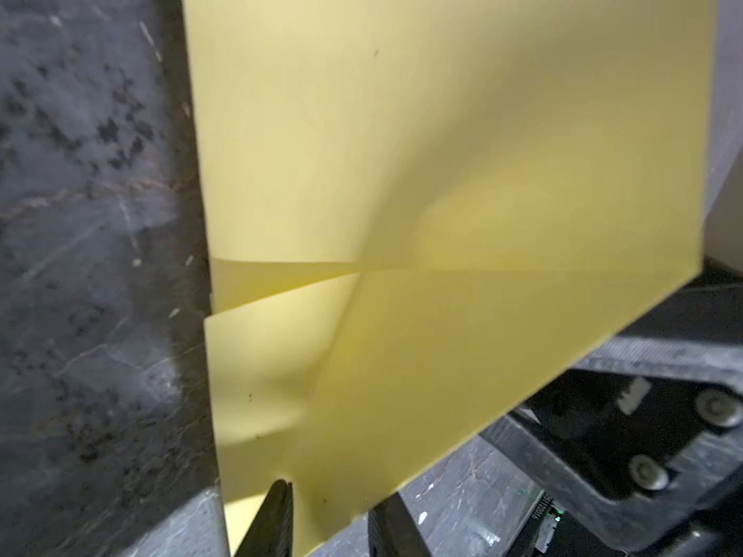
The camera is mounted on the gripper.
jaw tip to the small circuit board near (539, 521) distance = 14.4 inches
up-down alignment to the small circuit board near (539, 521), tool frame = down 10.0 inches
